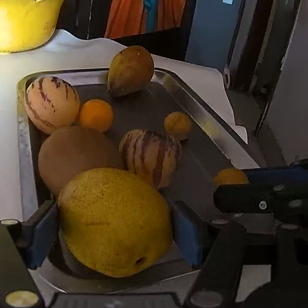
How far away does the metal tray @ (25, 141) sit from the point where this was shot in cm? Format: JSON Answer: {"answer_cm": 25.1}
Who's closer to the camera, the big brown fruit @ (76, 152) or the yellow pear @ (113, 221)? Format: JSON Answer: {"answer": "yellow pear"}
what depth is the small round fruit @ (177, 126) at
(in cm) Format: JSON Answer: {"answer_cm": 30.2}
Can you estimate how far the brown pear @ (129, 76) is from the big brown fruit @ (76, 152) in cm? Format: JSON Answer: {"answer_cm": 17.6}
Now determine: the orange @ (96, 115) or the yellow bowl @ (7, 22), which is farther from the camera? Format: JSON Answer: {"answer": "yellow bowl"}
